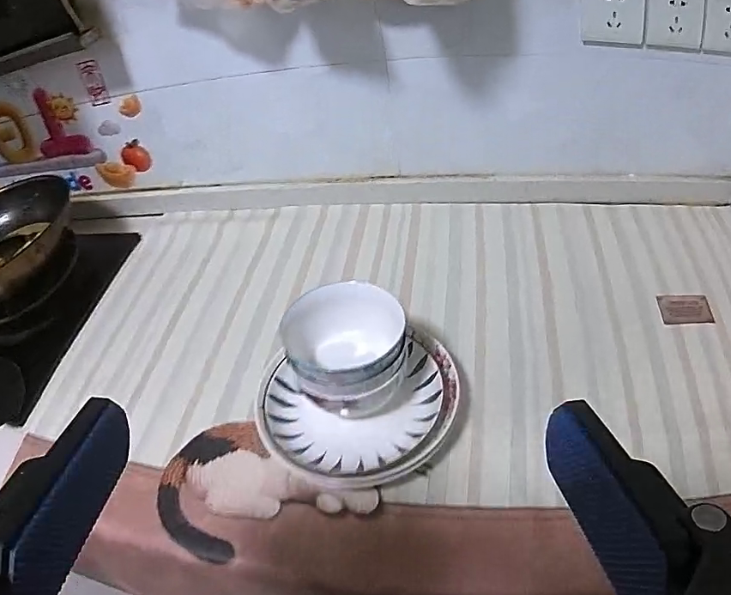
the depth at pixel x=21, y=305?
About 648 millimetres.
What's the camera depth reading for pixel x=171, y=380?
About 606 millimetres.
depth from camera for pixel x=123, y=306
About 715 millimetres.
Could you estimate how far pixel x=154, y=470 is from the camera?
About 517 millimetres.
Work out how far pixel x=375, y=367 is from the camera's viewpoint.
About 443 millimetres.
